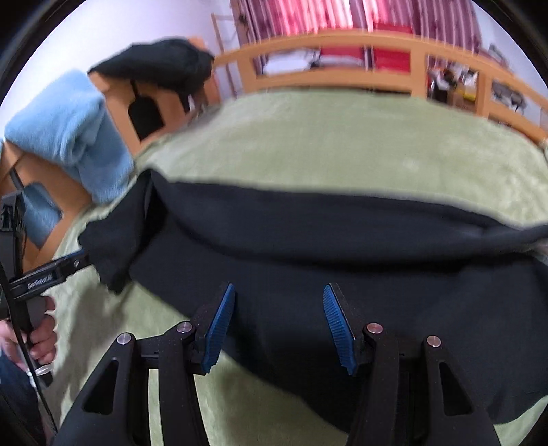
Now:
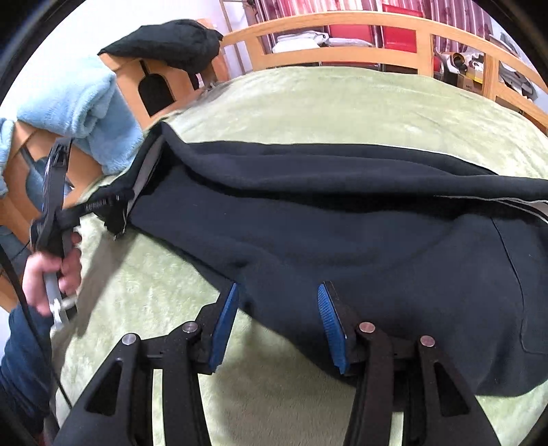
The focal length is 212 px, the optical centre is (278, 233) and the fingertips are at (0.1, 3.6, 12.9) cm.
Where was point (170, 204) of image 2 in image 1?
[166, 257]
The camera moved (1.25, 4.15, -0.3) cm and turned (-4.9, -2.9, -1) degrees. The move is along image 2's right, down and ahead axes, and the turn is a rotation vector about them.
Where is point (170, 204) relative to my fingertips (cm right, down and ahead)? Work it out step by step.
In image 1: (166, 257)
Lens distortion: too large to triangulate
Estimated depth ≈ 24.6 cm
Right of the camera ≈ -13.9 cm
Down from the camera ≈ -3.7 cm
From the fingertips = (right, down, depth) − fingertips = (-13.9, -3.7, 24.6) − (0.1, 3.6, 12.9) = (-14.0, -7.3, 11.7) cm
If I closed now, would that point be between the fingertips? no
